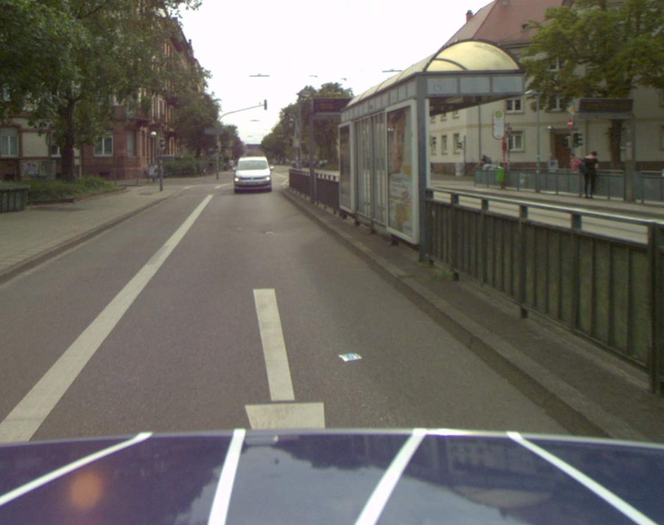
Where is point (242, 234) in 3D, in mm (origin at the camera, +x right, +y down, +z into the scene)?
(-2104, -633, 12036)

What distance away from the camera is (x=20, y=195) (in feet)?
46.2

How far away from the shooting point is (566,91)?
35516mm

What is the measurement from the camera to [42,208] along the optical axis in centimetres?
1557

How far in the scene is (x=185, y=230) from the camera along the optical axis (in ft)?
41.7

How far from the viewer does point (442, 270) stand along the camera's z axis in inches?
256

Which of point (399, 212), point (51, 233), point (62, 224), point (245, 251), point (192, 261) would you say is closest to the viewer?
point (399, 212)

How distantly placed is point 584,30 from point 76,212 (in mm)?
35975

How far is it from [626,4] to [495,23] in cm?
1233

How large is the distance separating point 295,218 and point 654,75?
28.1m

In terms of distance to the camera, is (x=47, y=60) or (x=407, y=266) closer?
(x=407, y=266)

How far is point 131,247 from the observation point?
10228mm

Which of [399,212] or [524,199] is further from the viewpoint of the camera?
[524,199]

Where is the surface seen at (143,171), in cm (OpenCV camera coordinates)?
(-1465, -681, 3891)

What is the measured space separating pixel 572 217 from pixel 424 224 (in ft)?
33.2

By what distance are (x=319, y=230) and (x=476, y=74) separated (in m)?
5.29

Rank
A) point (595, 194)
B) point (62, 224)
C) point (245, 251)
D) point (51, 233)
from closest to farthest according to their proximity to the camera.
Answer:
point (245, 251) → point (51, 233) → point (62, 224) → point (595, 194)

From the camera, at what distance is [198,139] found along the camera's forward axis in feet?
169

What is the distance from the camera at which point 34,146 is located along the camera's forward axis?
32479mm

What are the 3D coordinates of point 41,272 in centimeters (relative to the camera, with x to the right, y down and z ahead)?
(-467, 20, 805)

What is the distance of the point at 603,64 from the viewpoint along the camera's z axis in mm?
35554

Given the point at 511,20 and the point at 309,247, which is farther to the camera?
the point at 511,20

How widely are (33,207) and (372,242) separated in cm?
1185
